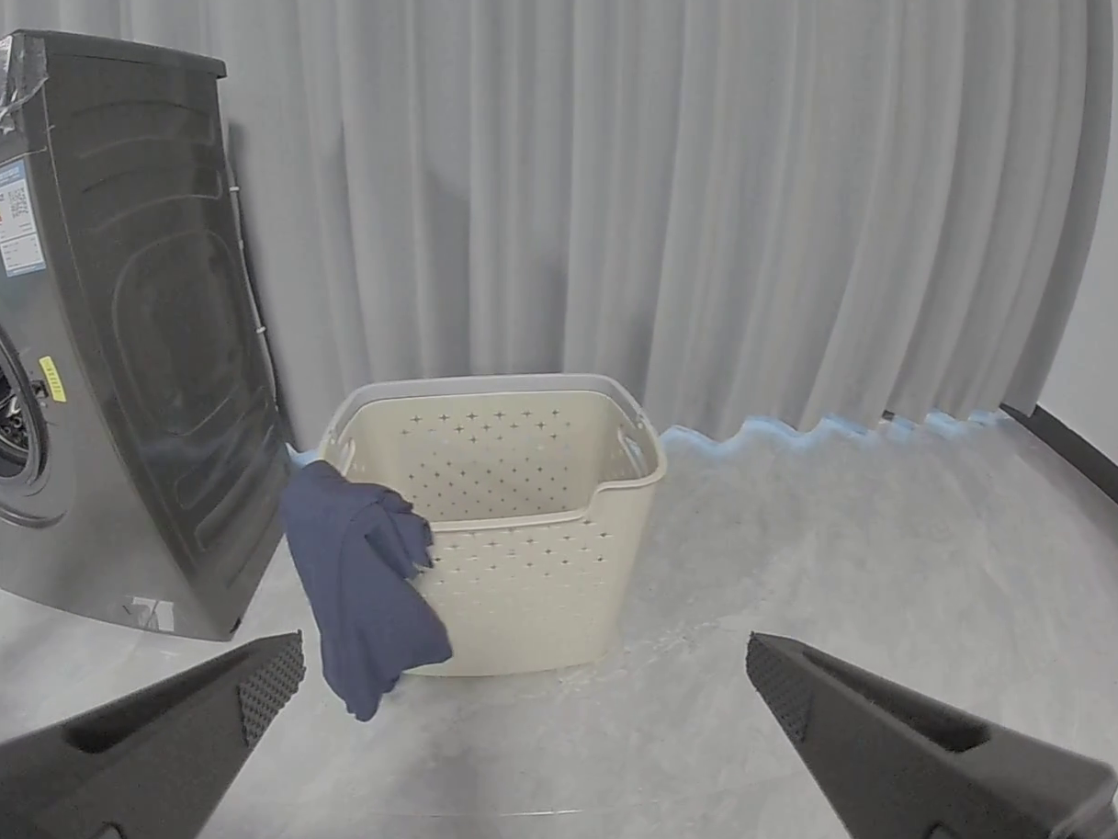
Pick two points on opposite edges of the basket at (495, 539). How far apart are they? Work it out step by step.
Actual span ≈ 41.4 cm
Endpoints: (488, 378), (501, 673)
Apparent span = √((501 − 488)² + (673 − 378)²) = 295 px
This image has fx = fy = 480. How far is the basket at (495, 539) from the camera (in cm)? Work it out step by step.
Depth = focal length × actual span / apparent span = 480 × 41.4 / 295 = 67.4 cm
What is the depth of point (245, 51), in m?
0.685
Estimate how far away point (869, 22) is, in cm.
65.0
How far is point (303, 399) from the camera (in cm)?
103.4
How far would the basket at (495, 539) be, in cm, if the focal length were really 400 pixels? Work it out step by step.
Depth = focal length × actual span / apparent span = 400 × 41.4 / 295 = 56.1 cm
